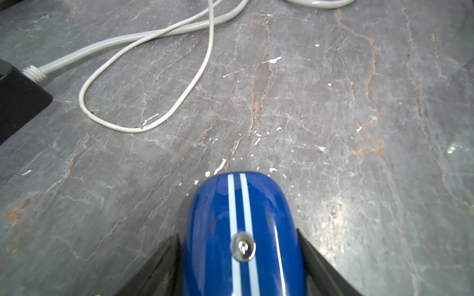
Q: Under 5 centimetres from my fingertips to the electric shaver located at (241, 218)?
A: Yep
